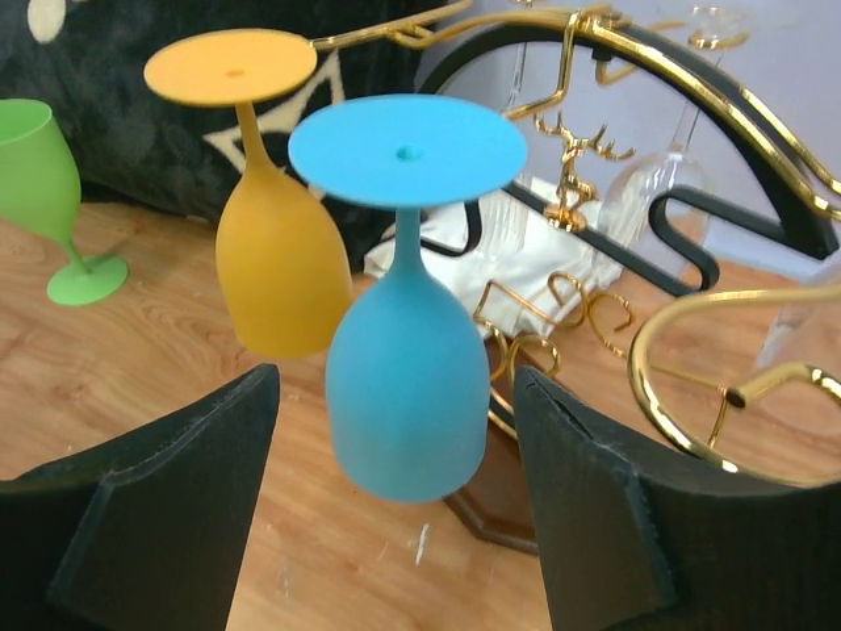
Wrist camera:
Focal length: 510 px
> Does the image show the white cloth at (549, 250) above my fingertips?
yes
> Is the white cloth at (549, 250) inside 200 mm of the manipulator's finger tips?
no
